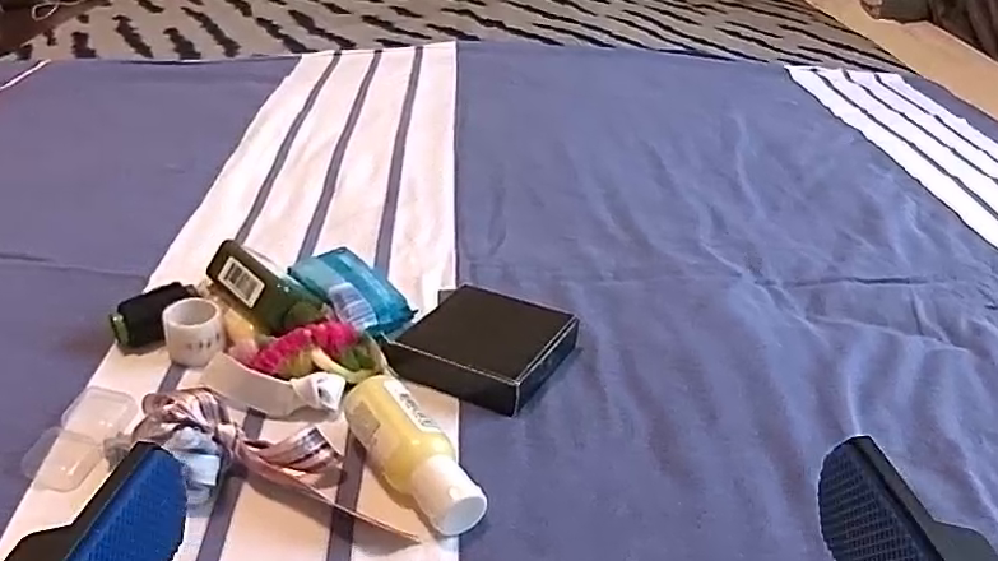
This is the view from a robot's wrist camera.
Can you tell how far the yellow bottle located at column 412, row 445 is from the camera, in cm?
31.0

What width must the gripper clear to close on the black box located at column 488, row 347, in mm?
79

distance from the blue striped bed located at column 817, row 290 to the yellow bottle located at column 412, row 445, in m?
0.310

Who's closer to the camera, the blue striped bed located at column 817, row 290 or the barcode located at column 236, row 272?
barcode

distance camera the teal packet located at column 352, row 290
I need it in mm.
436

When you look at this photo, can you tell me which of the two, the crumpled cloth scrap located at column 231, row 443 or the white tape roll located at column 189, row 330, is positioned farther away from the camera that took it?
white tape roll

